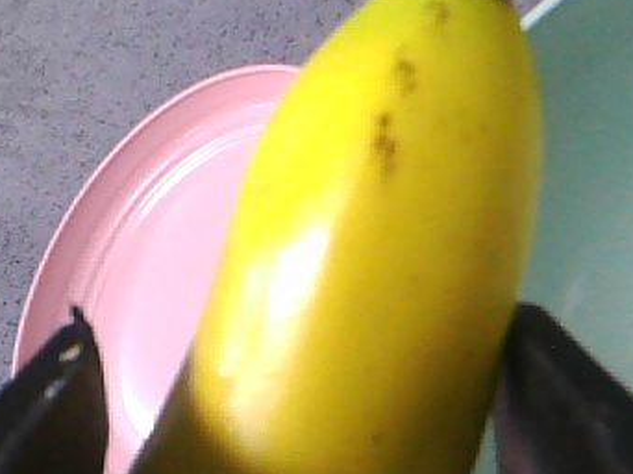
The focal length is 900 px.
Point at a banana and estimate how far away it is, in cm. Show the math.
Pixel: (300, 469)
Edges: (223, 256), (496, 366)
Size in the image = sqrt((496 - 223)**2 + (366 - 256)**2) = 294 px
Physical size ~ 3.3 cm
Depth = focal length * physical size / size in the image = 900 * 3.3 / 294 = 10.1 cm
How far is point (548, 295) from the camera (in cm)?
21.7
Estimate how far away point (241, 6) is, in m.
0.46
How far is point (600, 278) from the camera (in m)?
0.22
